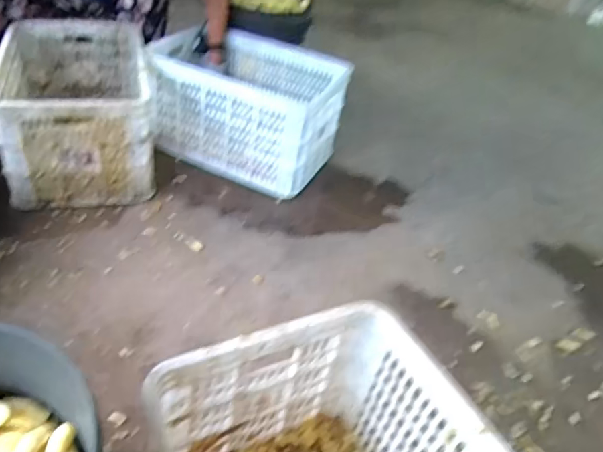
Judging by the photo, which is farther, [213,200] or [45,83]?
[45,83]

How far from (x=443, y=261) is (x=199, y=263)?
1.982 feet

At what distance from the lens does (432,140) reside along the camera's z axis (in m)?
1.716

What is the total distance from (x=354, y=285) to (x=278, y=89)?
756mm

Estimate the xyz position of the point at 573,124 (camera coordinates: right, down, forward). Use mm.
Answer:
(1009, -380, 1923)

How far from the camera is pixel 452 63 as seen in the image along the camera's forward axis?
235.7 cm

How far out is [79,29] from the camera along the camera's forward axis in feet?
4.798

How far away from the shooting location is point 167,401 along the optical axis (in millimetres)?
603

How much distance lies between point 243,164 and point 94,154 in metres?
0.413

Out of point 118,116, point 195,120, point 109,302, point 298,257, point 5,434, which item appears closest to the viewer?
point 5,434

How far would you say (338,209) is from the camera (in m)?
1.447

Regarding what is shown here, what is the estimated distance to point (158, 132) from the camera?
4.783ft

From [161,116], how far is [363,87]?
118.1cm

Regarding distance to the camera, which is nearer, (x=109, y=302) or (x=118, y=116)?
(x=109, y=302)

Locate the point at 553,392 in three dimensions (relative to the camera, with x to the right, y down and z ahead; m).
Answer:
(0.500, 0.333, 1.027)

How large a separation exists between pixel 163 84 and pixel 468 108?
3.828 ft

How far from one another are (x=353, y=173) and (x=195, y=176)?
51.2cm

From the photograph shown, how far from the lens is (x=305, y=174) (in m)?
1.407

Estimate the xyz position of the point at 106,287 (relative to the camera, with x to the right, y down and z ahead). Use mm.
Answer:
(-412, 131, 1015)

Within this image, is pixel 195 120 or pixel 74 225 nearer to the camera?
pixel 74 225

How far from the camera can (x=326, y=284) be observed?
1.133 metres

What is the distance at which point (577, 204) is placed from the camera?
1.617 metres

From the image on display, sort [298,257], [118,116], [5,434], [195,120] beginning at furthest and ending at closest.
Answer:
1. [195,120]
2. [298,257]
3. [118,116]
4. [5,434]
